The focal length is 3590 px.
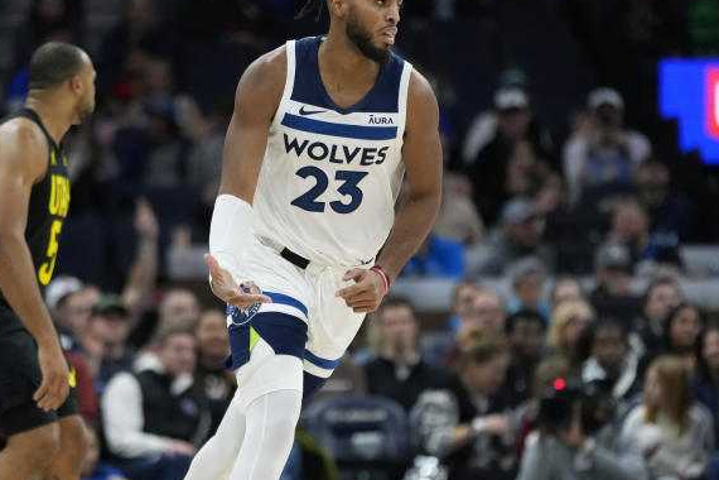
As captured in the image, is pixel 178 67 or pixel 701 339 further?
pixel 178 67

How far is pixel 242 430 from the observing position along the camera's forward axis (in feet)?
33.5

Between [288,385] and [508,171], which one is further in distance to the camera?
[508,171]

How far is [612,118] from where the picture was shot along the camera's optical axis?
86.7 feet

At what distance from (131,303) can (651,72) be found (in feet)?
22.9

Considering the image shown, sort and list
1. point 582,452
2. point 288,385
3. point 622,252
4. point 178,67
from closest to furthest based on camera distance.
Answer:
1. point 288,385
2. point 582,452
3. point 622,252
4. point 178,67

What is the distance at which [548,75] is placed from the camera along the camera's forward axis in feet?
97.5

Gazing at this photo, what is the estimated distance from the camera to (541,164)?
25.9 metres

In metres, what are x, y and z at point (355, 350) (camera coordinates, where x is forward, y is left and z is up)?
(21.99, 0.03, -0.68)

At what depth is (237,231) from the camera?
10228 millimetres

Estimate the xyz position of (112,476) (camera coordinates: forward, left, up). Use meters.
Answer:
(18.56, 1.28, -1.22)

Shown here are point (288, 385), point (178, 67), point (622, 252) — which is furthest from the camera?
point (178, 67)

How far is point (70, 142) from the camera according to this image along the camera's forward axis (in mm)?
25467

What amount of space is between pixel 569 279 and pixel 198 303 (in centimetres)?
249

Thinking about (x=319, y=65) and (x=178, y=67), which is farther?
(x=178, y=67)

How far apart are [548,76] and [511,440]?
10.7 metres

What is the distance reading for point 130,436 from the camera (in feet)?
61.6

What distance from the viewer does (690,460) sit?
18953 millimetres

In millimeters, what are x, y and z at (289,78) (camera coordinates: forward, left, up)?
(10424, 203, 467)

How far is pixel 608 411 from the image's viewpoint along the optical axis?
18.3m

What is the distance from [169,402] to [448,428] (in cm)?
150

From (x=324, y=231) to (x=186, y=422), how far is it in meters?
8.68

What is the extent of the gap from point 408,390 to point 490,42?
949cm
